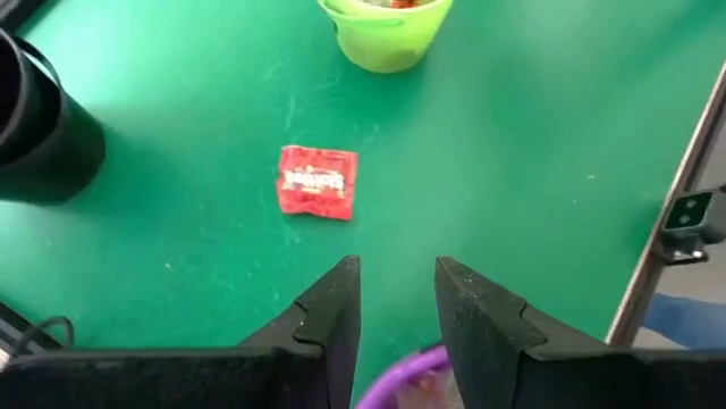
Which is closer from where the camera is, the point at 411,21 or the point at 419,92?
the point at 411,21

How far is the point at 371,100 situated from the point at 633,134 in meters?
0.297

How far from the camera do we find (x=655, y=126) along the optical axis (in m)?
0.411

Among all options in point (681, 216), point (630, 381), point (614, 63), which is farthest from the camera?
point (614, 63)

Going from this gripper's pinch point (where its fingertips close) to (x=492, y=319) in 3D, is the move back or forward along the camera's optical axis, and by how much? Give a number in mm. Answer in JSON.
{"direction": "back", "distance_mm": 41}

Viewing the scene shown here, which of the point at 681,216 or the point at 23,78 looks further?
the point at 681,216

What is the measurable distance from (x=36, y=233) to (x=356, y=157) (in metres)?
0.332

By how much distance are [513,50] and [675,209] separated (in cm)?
24.2

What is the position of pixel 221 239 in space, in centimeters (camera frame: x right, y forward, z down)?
(-14.6, 37.0, 3.1)

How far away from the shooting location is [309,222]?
376 millimetres

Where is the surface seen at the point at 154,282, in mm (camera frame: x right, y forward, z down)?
(-208, 358, 73)

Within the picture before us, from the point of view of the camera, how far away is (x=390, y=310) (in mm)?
359

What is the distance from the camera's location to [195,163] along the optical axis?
0.387 metres

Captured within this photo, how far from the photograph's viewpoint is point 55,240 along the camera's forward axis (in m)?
0.365

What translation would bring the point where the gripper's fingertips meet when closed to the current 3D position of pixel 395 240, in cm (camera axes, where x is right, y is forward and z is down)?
(1.9, 26.5, 1.4)

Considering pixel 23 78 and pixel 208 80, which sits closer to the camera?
pixel 23 78

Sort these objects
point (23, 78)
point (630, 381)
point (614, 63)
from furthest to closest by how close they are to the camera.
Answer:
point (614, 63) > point (23, 78) > point (630, 381)

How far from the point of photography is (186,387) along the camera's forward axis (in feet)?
0.118

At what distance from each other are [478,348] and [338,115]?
1.171ft

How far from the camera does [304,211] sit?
1.204ft

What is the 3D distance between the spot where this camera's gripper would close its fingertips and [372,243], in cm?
26.4

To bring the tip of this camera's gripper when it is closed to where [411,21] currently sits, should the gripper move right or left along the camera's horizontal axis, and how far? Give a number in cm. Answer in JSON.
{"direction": "right", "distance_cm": 2.8}

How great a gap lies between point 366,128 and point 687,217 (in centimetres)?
33.0

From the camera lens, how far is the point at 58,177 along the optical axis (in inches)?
13.20

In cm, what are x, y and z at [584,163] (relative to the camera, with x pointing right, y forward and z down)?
(23.9, 39.9, -4.9)

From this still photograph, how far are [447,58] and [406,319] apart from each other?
293 millimetres

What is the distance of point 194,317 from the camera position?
1.156ft
